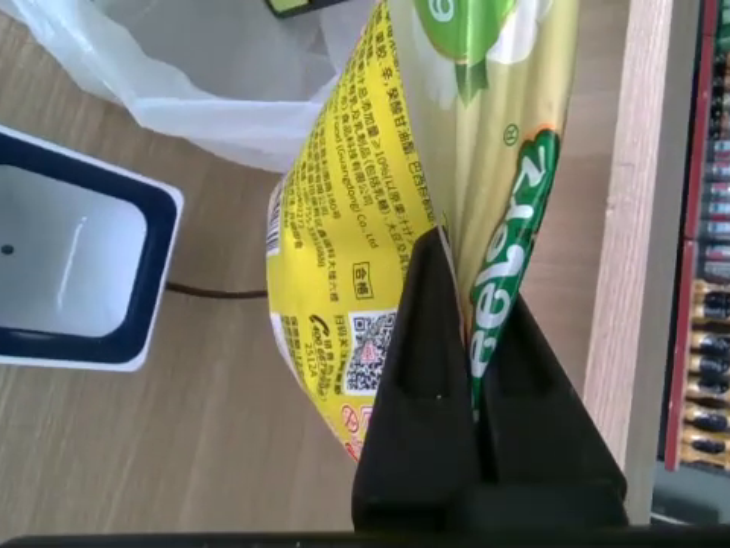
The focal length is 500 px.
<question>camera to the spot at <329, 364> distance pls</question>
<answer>Around 157 millimetres.</answer>
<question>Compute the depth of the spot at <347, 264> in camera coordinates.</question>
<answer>Around 147 millimetres.</answer>
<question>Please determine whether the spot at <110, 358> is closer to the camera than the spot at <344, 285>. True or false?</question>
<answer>False.</answer>
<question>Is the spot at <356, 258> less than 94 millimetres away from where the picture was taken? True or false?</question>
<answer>False.</answer>
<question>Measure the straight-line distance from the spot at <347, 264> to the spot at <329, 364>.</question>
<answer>Around 33 millimetres.</answer>
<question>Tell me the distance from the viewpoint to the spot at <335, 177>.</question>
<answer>Around 139 millimetres.</answer>
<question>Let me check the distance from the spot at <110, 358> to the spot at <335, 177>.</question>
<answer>Around 185 millimetres.</answer>
